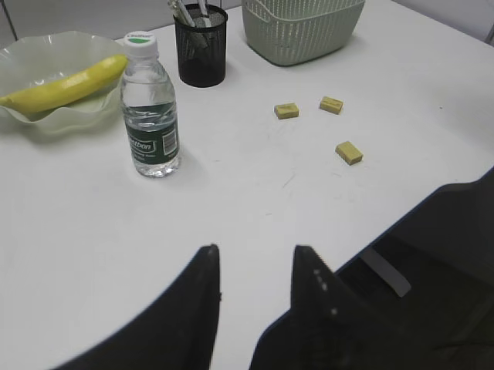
With respect to the gripper tips, the lateral displacement of the yellow eraser at (350, 154) is 135 mm to the right.
Along the gripper's pointing direction, the yellow eraser at (350, 154) lies ahead of the fingertips by 386 mm.
